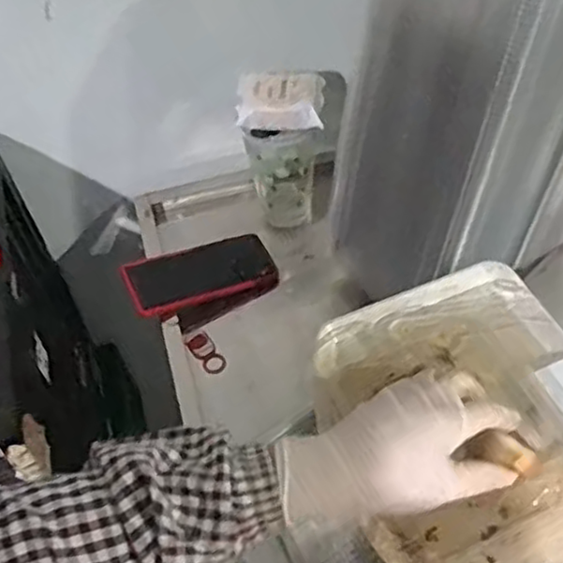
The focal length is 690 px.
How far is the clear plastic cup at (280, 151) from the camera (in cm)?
80.4
